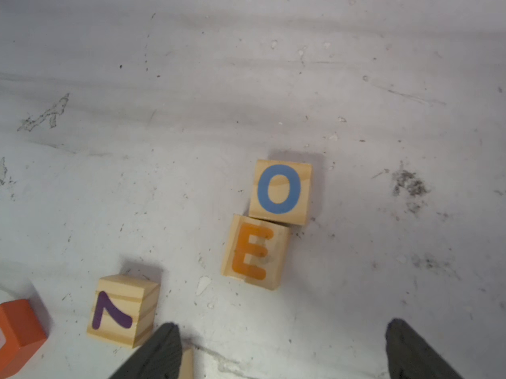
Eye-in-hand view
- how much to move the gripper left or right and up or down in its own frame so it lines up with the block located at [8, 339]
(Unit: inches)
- In the gripper's own frame, pointing the fingers straight at the block located at [8, 339] calls for a shift of 6.1 inches left and 2.2 inches down.
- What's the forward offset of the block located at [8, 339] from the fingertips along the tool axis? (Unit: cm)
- Only counting the approach direction, the block located at [8, 339] is forward of the fingertip plane by 3.6 centimeters.
